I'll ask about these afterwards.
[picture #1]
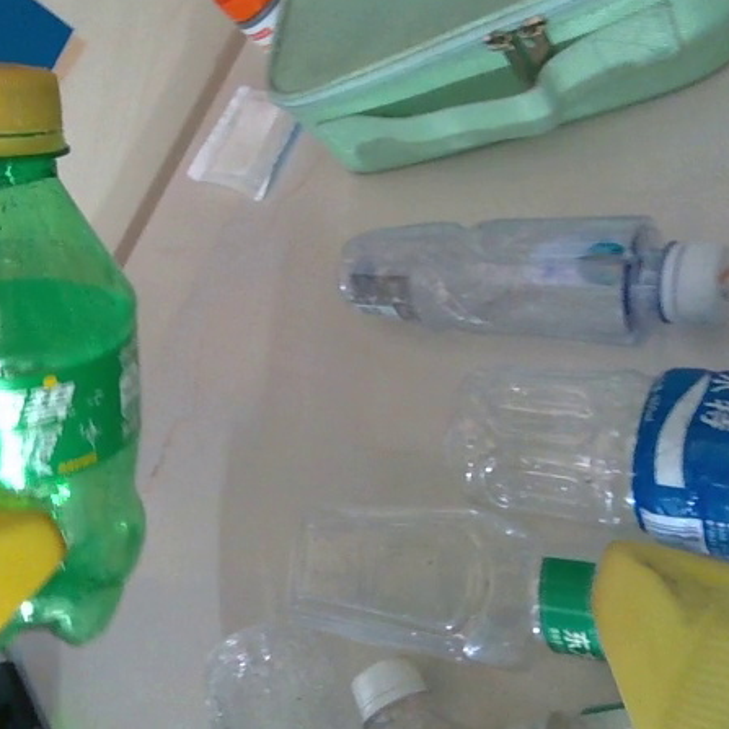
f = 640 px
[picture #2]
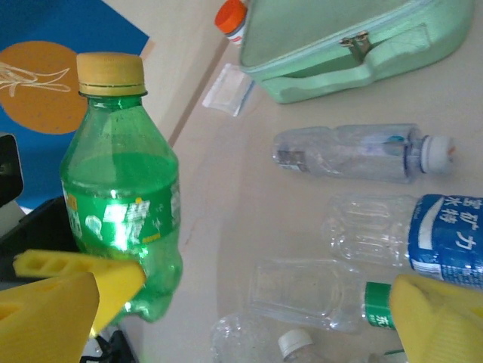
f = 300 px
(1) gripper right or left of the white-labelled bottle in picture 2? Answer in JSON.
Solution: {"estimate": "left"}
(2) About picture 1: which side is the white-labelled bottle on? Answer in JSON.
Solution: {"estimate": "right"}
